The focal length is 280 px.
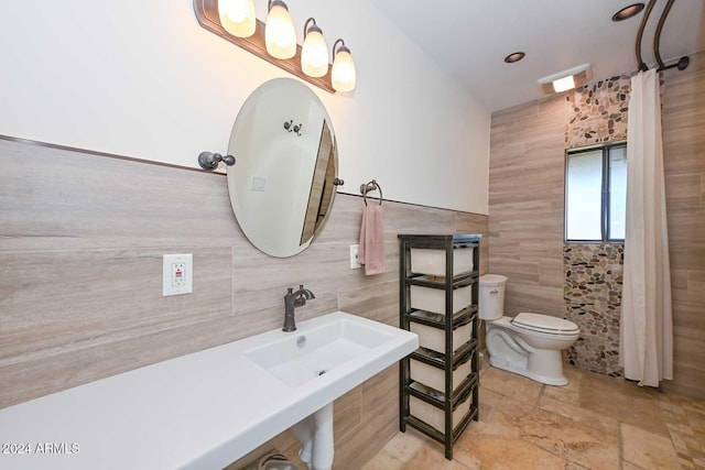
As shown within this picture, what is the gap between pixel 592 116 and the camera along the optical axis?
234cm

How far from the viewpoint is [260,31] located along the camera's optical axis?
1.05m

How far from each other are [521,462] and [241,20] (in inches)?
92.5

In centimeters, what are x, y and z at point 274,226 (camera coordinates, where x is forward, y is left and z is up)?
(112, 31, 4)

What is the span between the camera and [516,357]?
93.4 inches

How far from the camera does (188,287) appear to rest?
0.88 metres

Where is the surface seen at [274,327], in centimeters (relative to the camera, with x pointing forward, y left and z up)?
(111, 31, -37)

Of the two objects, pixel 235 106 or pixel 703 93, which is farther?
pixel 703 93

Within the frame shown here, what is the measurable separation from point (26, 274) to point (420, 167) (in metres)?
1.84

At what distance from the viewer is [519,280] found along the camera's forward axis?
106 inches

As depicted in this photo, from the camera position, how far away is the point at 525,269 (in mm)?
2648

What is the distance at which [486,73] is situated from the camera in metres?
2.17

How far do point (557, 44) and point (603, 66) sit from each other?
1.93 feet

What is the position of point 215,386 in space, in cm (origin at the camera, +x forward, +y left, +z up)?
(69, 34, -38)

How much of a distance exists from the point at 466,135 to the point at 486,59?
1.99 feet

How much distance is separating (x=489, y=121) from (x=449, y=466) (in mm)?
2913

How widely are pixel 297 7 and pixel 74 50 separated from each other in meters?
0.83

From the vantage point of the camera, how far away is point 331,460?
91 centimetres

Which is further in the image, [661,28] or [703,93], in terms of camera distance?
[703,93]

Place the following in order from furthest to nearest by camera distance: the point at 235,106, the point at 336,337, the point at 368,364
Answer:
the point at 336,337
the point at 235,106
the point at 368,364

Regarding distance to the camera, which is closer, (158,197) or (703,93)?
(158,197)

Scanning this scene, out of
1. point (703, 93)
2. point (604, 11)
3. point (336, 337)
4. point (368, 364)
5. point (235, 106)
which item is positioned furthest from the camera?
point (703, 93)

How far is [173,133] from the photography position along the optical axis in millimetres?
861
